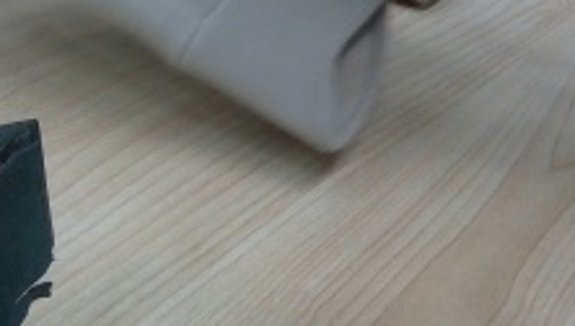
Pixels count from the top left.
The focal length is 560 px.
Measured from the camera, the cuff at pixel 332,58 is 0.185 m away.
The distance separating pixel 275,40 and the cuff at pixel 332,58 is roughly 0.020 m.
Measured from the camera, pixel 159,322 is 0.149 m away.
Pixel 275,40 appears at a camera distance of 0.185 m.
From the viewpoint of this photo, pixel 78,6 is 0.293 m away.
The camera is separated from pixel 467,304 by 0.159 m.
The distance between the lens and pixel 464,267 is 0.168 m.
